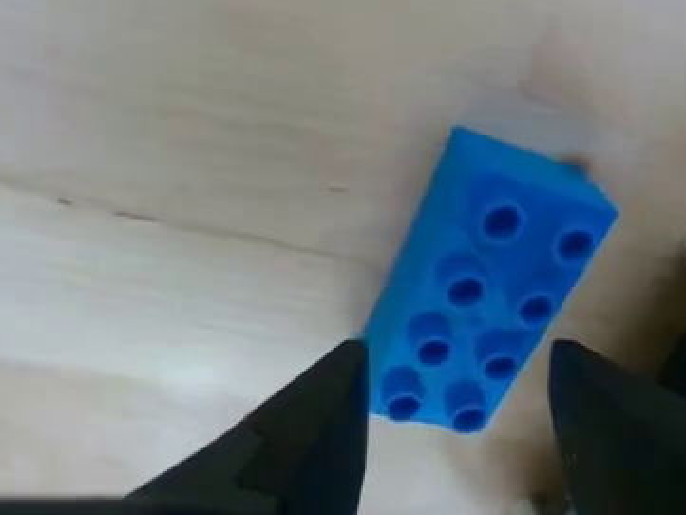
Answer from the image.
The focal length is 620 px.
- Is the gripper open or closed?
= The gripper is open.
- Give the depth of the blue block at pixel (x=489, y=310) relative to the camera. I need it in m. Number only.
= 0.124
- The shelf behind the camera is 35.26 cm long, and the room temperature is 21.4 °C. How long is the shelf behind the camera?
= The shelf is 35.26 cm long.
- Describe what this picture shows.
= A blue toy brick with two rows of hollow studs lies on a pale wooden surface, with dark gripper fingers at the bottom of the view.
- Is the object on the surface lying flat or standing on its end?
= It is lying flat.
